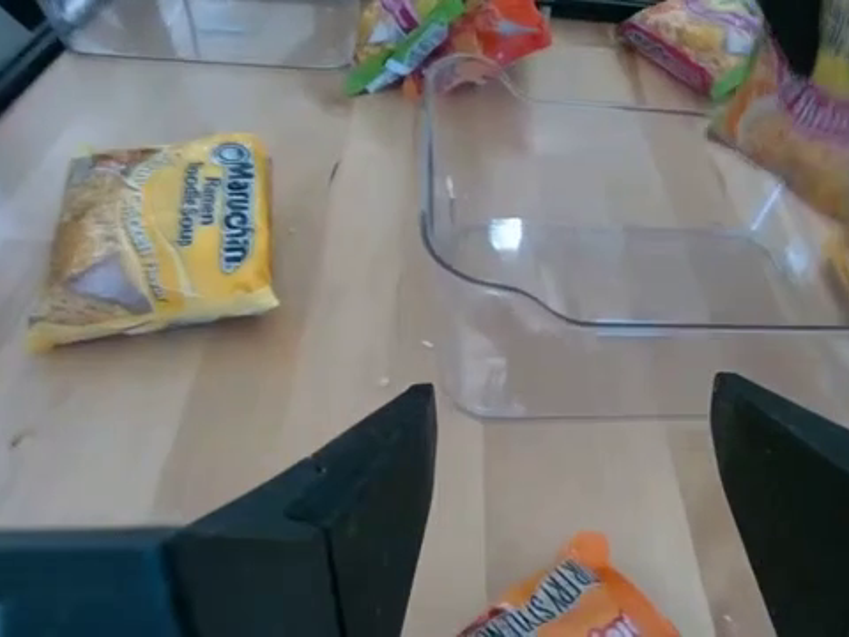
To crop the orange-red noodle packet at (x=577, y=600) out of this picture while leaving the yellow packet at (x=161, y=239) in, which edge, left or right, should the crop come from? Answer in JSON.

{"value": "right"}

Listing the yellow packet at (x=161, y=239) and the orange-red noodle packet at (x=577, y=600) by position from left to right, someone accidentally reversed the order. Which ended up last, the yellow packet at (x=161, y=239) or the orange-red noodle packet at (x=577, y=600)? Answer in JSON.

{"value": "the yellow packet"}

Pushing a blind up over this picture from the bottom, which disappears first: the orange-red noodle packet at (x=577, y=600) or the yellow packet at (x=161, y=239)? Answer in JSON.

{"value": "the orange-red noodle packet"}

